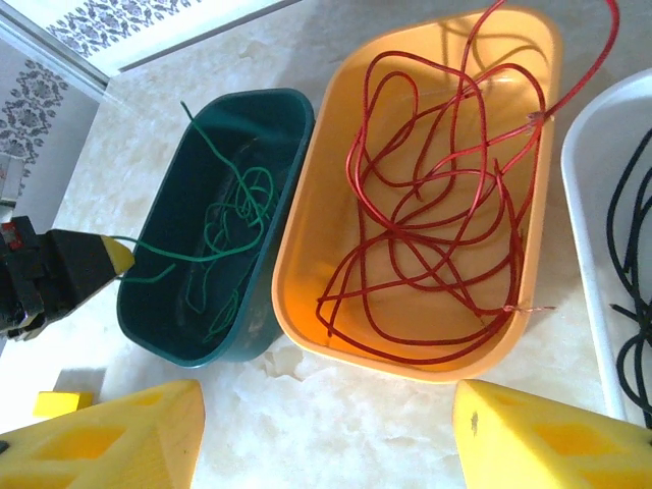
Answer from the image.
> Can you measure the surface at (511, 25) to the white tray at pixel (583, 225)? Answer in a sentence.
A string stretched from the surface at (511, 25) to the white tray at pixel (583, 225) would measure 15cm.
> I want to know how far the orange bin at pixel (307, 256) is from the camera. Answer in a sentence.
The orange bin at pixel (307, 256) has a depth from the camera of 30cm.
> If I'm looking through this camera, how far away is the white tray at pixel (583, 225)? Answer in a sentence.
From where the picture was taken, the white tray at pixel (583, 225) is about 19cm away.
